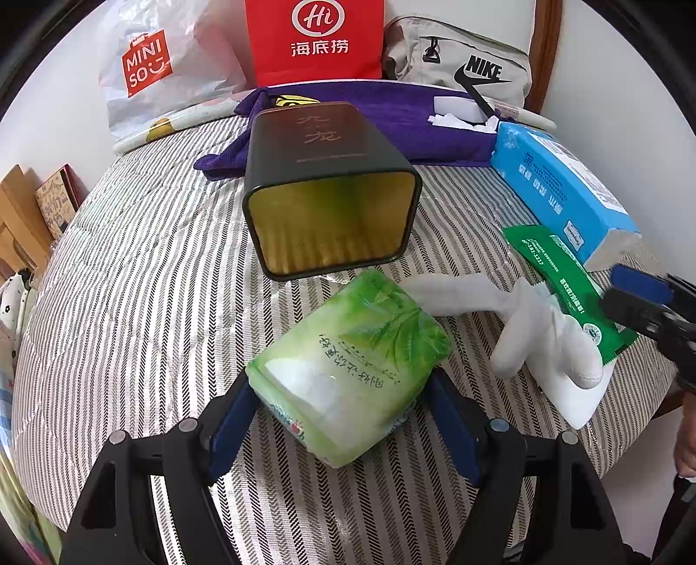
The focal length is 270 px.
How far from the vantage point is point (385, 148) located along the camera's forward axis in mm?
112

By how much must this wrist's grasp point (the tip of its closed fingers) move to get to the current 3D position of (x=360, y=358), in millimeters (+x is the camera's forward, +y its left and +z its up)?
(-28, -7, 13)

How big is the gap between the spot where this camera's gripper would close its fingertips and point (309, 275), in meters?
0.056

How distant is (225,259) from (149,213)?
0.404 ft

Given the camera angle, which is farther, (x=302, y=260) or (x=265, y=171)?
(x=302, y=260)

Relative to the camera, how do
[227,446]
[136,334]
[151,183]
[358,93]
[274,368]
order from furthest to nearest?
[358,93], [151,183], [136,334], [274,368], [227,446]

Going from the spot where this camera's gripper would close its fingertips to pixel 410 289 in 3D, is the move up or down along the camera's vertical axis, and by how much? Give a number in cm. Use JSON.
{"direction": "up", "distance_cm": 4.1}

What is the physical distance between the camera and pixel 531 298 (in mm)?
111

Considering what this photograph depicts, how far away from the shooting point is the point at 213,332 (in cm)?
13.1

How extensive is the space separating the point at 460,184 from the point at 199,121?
0.378 meters

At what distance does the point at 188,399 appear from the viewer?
0.111 metres

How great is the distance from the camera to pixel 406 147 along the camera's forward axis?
20.4 cm

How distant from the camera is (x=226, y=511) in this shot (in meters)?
0.084

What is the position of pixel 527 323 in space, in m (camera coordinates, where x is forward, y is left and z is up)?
(0.105, -0.087, -0.010)

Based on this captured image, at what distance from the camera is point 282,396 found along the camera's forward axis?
0.093m

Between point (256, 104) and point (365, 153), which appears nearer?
point (365, 153)

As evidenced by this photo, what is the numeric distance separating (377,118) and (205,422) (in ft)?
1.138

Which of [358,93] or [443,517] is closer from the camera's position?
[443,517]

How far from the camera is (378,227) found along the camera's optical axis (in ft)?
0.425

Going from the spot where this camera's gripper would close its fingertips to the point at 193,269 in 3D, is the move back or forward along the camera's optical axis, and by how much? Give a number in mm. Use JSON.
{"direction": "forward", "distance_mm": 22}

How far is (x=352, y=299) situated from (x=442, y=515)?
10.9 centimetres

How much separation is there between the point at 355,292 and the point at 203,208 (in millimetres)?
156

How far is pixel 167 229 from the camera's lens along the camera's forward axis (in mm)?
177

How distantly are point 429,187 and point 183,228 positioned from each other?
0.660ft

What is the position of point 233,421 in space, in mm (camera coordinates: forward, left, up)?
(81, 38, -42)

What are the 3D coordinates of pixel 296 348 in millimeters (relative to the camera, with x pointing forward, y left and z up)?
(102, 19, -18)

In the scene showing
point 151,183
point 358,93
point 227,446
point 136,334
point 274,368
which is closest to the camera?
point 227,446
